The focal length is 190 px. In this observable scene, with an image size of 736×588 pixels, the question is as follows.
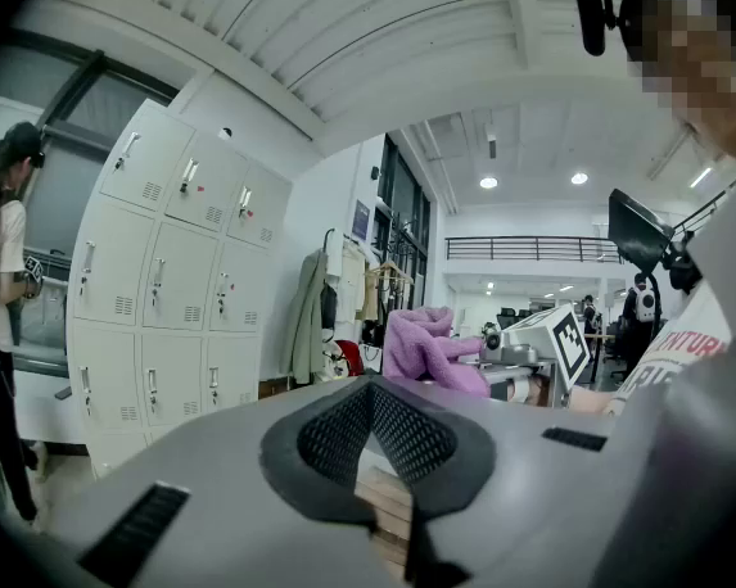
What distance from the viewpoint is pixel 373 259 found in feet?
6.205

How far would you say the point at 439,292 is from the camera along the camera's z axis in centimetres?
572.2

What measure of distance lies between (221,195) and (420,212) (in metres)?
5.012

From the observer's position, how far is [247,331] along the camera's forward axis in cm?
92.4

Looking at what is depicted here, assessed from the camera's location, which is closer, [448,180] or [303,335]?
[303,335]

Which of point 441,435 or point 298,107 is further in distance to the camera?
point 298,107

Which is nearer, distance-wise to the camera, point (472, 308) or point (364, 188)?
point (364, 188)

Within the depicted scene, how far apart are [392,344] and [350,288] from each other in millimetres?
1615

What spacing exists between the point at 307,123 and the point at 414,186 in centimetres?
389.8

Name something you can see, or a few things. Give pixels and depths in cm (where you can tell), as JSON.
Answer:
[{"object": "lockers", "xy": [165, 303]}, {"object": "cloth", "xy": [423, 347], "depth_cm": 12.3}]

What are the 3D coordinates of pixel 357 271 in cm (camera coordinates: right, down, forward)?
(-9.5, -20.7, 176.6)

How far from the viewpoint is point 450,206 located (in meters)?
5.803

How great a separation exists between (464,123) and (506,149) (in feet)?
4.079

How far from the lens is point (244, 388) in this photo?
91.2 centimetres

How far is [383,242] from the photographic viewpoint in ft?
11.176

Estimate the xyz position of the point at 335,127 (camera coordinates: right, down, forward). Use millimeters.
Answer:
(-304, -1546, 1438)

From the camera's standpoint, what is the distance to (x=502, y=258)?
17.037 feet

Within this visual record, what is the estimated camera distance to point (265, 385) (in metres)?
1.440
